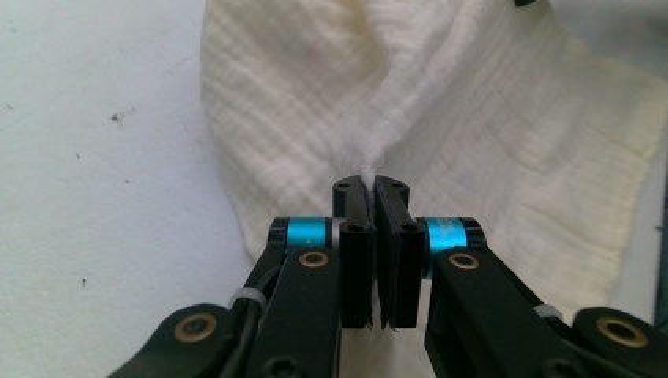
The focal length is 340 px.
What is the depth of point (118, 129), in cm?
17.9
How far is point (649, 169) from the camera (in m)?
0.183
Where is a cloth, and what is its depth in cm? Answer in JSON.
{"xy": [519, 153], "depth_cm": 18.2}
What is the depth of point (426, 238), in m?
0.080
